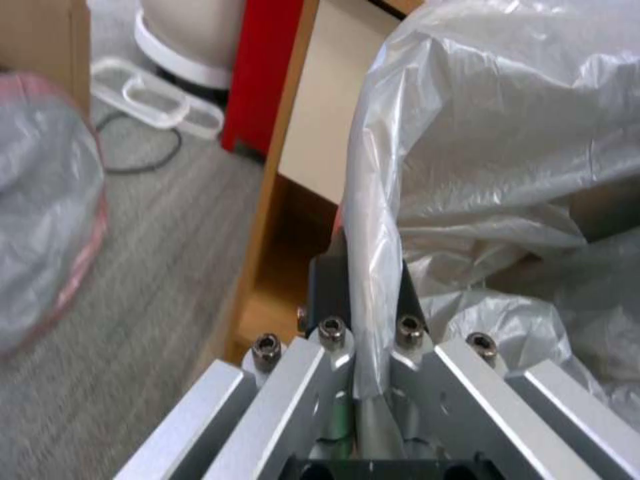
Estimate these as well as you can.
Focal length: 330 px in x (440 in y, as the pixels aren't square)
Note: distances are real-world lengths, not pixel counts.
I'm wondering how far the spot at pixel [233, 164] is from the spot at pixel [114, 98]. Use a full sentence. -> The estimated distance from the spot at pixel [233, 164] to the spot at pixel [114, 98] is 31.9 centimetres.
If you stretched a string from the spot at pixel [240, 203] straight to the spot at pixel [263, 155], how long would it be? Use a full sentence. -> The spot at pixel [240, 203] and the spot at pixel [263, 155] sit about 20.5 centimetres from each other.
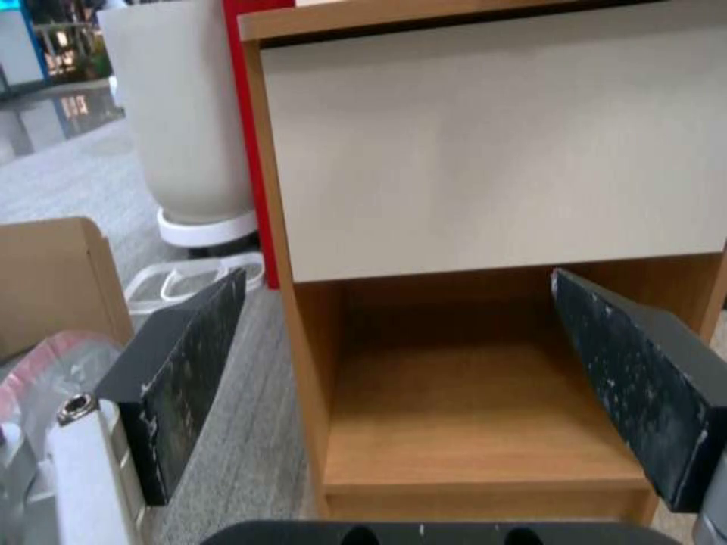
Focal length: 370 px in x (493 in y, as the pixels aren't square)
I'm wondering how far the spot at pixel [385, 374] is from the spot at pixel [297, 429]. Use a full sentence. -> The estimated distance from the spot at pixel [385, 374] to the spot at pixel [297, 429] is 16.1 centimetres.
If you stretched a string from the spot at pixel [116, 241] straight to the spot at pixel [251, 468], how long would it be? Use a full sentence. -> The spot at pixel [116, 241] and the spot at pixel [251, 468] sit about 99.6 centimetres from each other.
